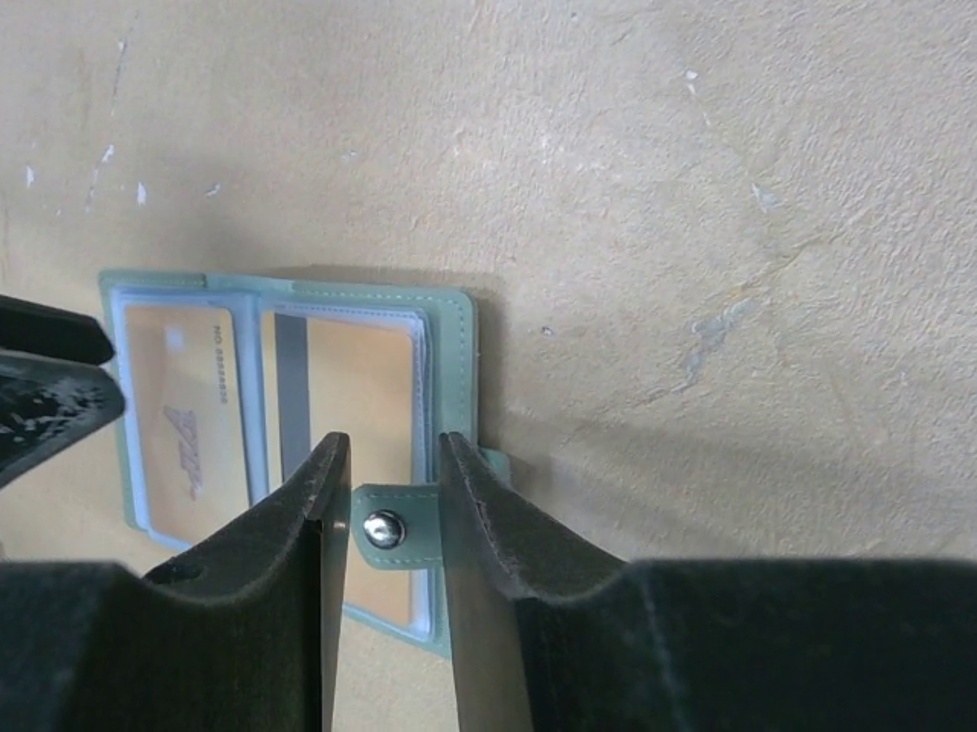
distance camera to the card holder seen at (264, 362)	0.19m.
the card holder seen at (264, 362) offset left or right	Left 0.04m.
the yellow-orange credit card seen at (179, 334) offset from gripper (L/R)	Left 0.07m.
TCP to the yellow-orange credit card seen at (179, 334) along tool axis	0.06m.
